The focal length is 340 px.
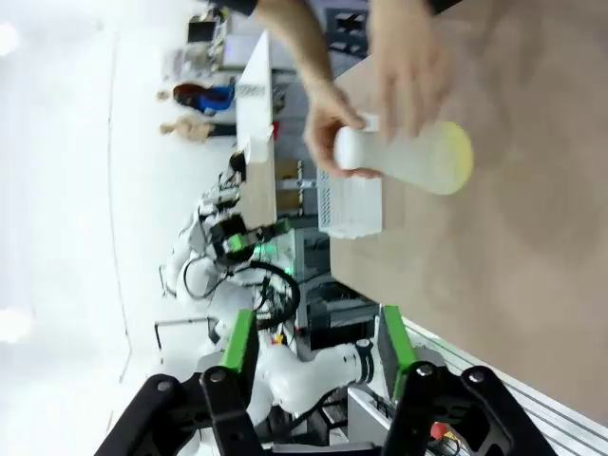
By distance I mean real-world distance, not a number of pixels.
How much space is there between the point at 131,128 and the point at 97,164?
0.62 meters

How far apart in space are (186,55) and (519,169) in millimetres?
4431

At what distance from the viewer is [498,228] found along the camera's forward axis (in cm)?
45.4

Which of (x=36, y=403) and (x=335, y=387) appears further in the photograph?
(x=36, y=403)

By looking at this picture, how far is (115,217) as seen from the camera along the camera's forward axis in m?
3.85

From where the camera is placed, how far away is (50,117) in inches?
132.32

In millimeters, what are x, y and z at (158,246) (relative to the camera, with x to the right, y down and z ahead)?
(-1861, 159, 4082)

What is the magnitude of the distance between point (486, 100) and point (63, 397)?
4.29 meters

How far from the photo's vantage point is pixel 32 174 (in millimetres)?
3365

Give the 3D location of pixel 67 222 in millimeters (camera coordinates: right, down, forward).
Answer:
(-2986, -140, 3614)

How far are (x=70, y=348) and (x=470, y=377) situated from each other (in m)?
5.11

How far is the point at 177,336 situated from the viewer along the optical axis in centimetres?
413.5

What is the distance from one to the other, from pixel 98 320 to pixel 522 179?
475.0 centimetres

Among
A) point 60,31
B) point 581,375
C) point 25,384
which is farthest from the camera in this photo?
point 60,31

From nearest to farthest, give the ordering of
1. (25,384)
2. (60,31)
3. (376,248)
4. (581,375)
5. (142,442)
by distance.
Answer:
(142,442)
(581,375)
(376,248)
(25,384)
(60,31)

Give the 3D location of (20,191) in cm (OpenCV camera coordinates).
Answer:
(-366.4, -54.6, 331.7)

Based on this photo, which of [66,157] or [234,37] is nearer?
[234,37]

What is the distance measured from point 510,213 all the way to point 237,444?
1.554ft

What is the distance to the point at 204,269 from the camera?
2.209 feet

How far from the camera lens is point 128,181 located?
3.86m

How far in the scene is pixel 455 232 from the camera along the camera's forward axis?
0.55 m

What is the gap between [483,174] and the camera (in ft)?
1.56
